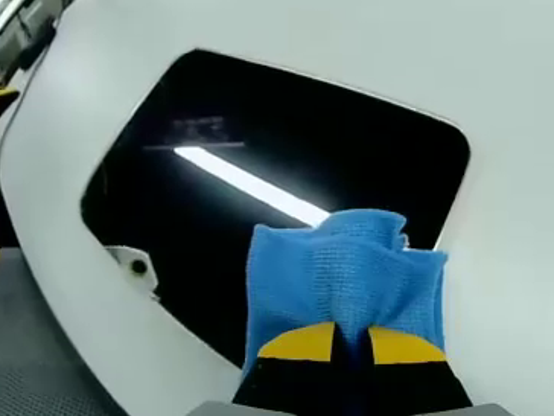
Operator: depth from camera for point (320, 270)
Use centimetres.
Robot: 11.6 cm
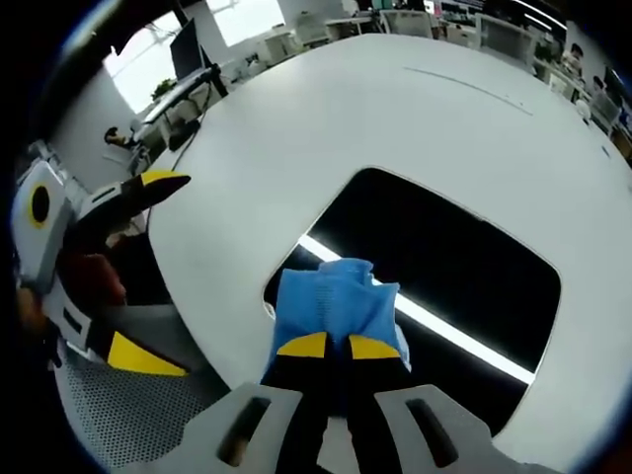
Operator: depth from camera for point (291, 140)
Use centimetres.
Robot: 24.5 cm
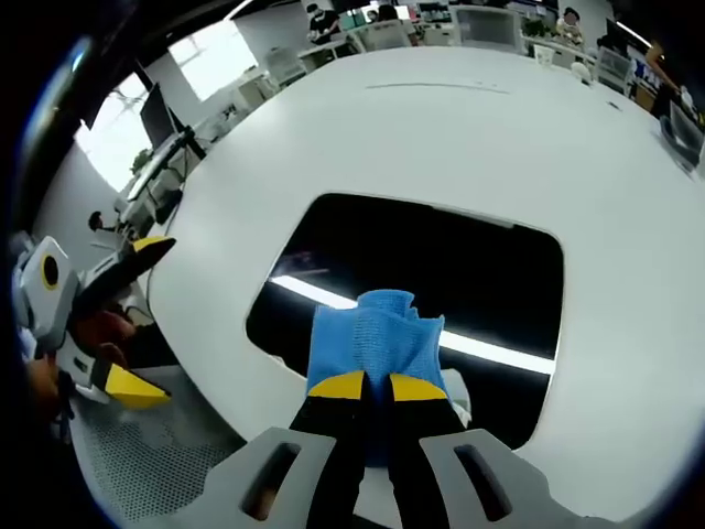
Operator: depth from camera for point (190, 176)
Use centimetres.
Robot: 47.0 cm
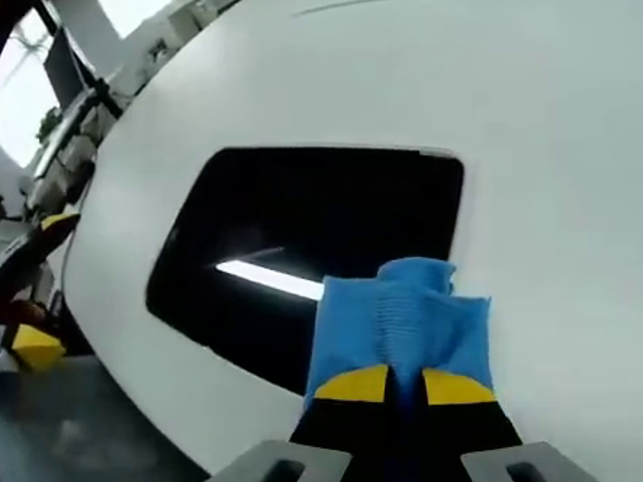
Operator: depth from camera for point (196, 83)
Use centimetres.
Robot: 43.2 cm
